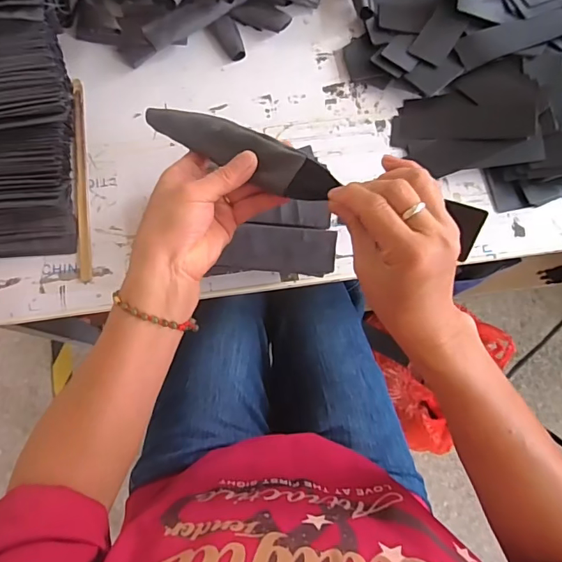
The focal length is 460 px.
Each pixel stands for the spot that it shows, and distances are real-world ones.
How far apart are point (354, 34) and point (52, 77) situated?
40.2 cm

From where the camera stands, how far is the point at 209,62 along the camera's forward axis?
604 mm

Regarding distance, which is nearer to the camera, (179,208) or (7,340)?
(179,208)

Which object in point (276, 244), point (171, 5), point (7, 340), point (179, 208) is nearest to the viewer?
point (179, 208)

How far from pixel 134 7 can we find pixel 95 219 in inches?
11.65

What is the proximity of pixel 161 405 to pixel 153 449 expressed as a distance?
0.179 ft

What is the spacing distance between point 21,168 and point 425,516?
531 mm

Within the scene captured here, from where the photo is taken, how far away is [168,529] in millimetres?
316

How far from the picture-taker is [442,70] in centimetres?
61.7

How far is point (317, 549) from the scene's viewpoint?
30.1 cm

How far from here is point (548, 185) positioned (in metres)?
0.61

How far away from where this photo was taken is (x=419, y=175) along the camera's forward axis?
322 millimetres

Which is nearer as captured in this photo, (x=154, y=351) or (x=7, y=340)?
(x=154, y=351)

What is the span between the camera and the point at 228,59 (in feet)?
1.99

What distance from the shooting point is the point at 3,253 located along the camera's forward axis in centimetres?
50.7

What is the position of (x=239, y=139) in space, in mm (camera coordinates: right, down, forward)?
(-35, -115, 369)

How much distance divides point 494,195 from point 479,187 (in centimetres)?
2.0

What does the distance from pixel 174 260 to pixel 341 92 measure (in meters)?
0.40

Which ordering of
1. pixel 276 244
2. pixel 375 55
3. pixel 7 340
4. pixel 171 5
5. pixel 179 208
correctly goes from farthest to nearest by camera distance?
pixel 7 340, pixel 375 55, pixel 171 5, pixel 276 244, pixel 179 208

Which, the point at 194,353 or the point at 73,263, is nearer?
the point at 73,263

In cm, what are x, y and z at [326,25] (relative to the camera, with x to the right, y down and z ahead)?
(5.8, -35.3, 63.7)

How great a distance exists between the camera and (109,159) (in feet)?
1.86

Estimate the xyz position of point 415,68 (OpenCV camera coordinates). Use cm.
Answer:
(17.1, -27.8, 61.6)
